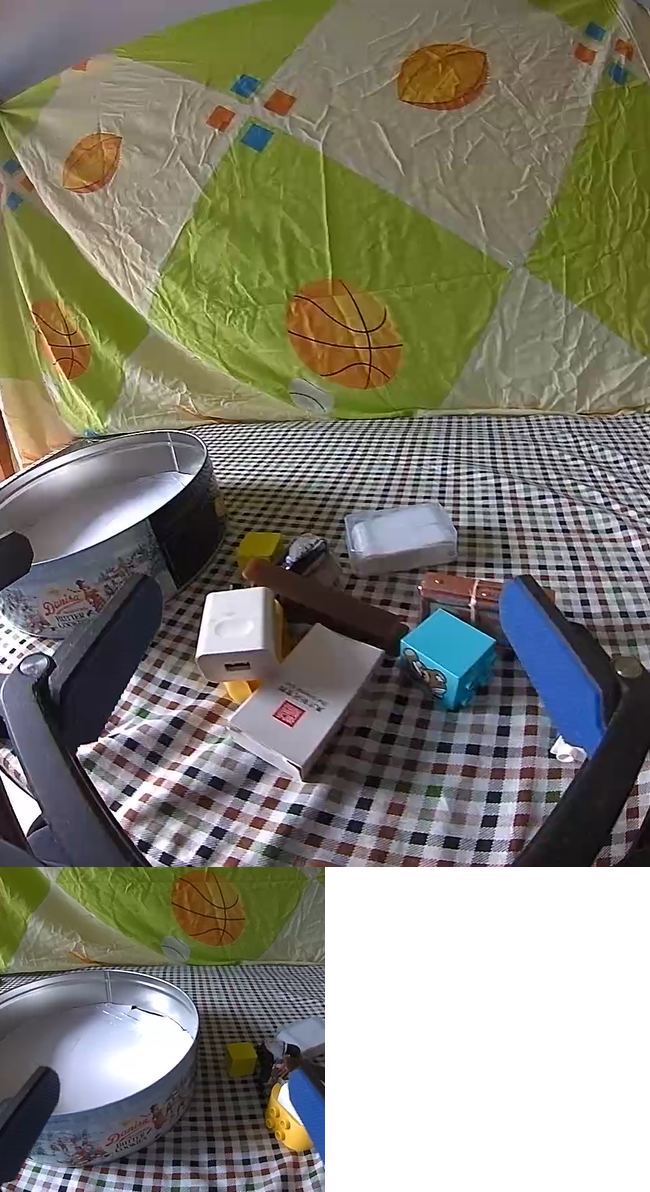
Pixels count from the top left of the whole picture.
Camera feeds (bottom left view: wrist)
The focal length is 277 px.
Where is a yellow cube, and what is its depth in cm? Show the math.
Position in the image: (241, 1058)
Endpoints: (240, 1042), (241, 1077)
Apparent span = √((241 - 240)² + (1077 - 1042)²) = 35 px
Real span ≈ 3.8 cm
Distance from the camera = focal length × real span / apparent span = 277 × 3.8 / 35 = 30.1 cm
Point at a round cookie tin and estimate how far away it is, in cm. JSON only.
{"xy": [131, 1126], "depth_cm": 18.0}
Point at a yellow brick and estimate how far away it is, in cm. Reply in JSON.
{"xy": [285, 1121], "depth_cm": 18.8}
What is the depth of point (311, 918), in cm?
55.9
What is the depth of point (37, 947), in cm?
54.7
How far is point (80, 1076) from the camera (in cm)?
26.9
